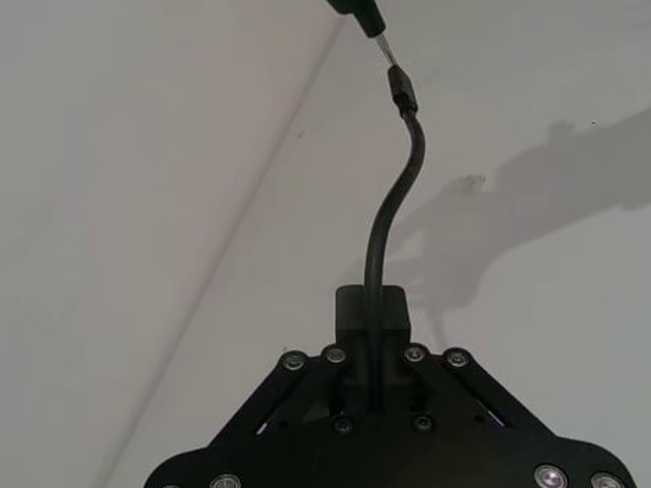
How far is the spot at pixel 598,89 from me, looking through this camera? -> 33.4 centimetres.
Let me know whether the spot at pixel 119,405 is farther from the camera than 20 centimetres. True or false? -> True.
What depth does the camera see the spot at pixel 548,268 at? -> 28.7 centimetres.
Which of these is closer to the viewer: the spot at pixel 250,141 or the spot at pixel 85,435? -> The spot at pixel 85,435.
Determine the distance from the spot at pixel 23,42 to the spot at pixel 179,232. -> 15.8 centimetres.
